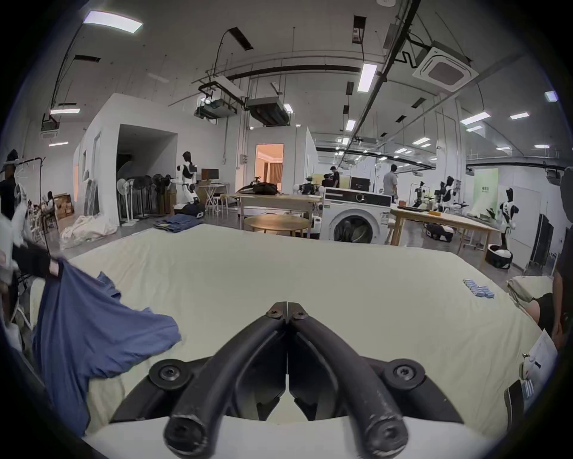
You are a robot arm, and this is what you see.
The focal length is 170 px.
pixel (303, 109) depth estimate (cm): 726.2
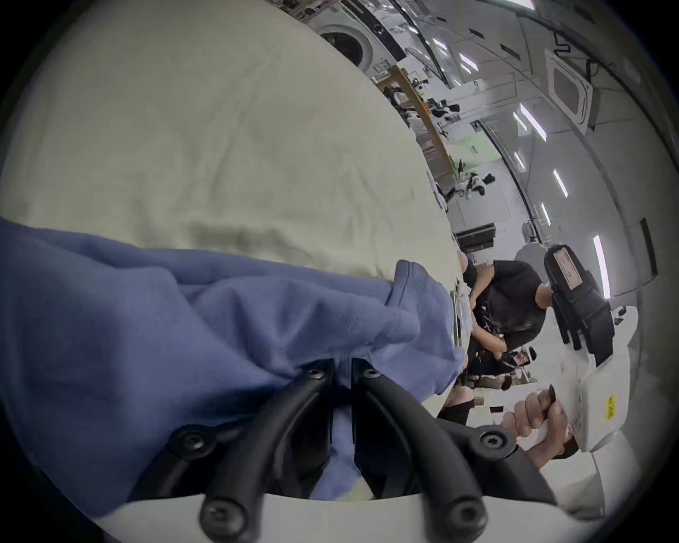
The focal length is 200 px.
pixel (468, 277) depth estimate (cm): 93.3
